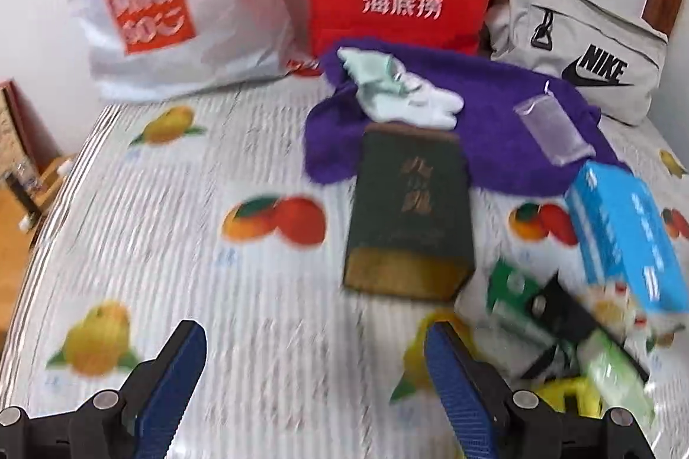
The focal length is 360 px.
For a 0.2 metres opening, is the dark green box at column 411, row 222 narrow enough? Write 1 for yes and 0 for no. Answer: 1
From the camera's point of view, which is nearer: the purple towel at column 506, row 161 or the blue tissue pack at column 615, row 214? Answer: blue tissue pack
